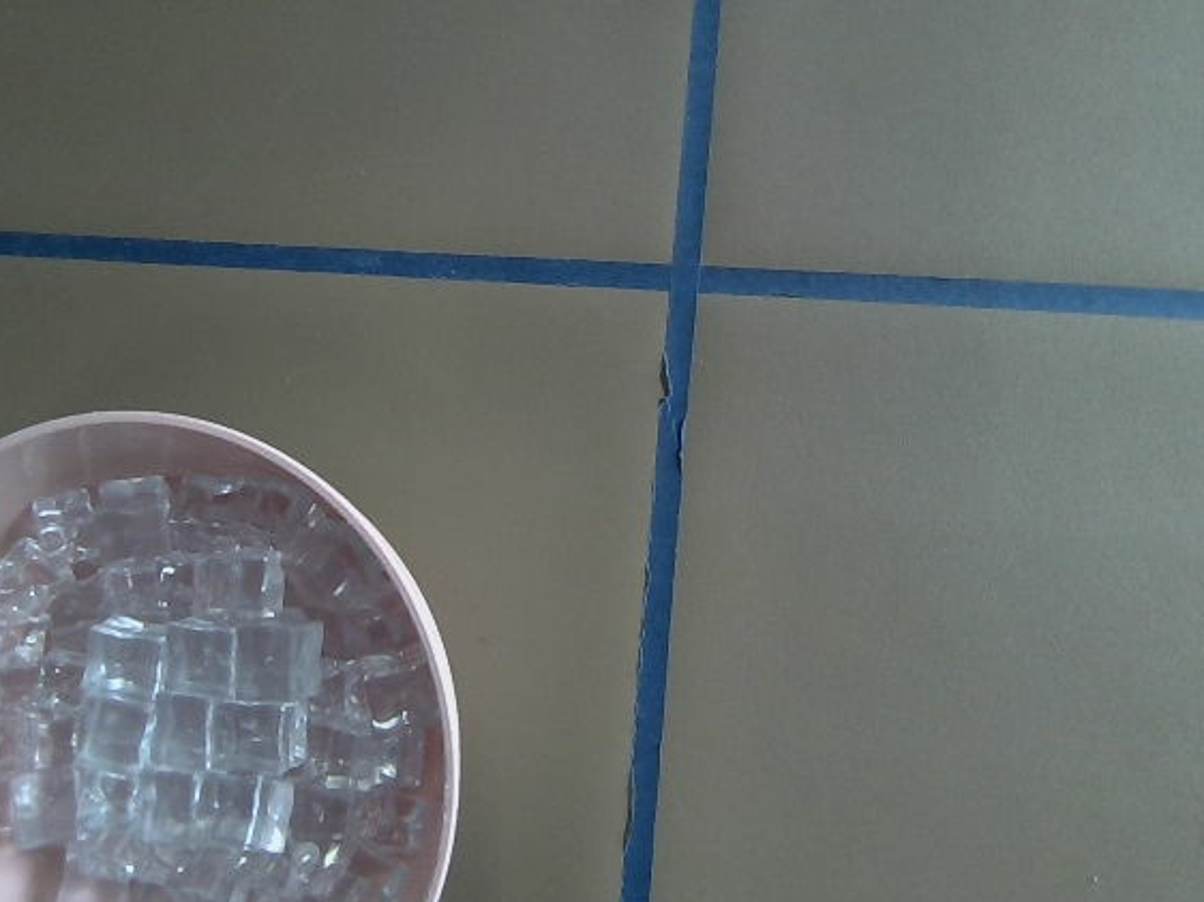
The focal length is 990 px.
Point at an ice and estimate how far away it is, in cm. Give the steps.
Position in the image: (43, 793)
Edge pixels: (42, 770), (46, 845)
Span in the image = √((46 - 42)² + (845 - 770)²) = 75 px
Real span ≈ 2.4 cm
Depth = focal length · real span / span in the image = 990 · 2.4 / 75 = 31.7 cm
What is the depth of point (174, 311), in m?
0.397
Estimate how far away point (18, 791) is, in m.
0.334
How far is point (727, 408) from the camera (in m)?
0.362
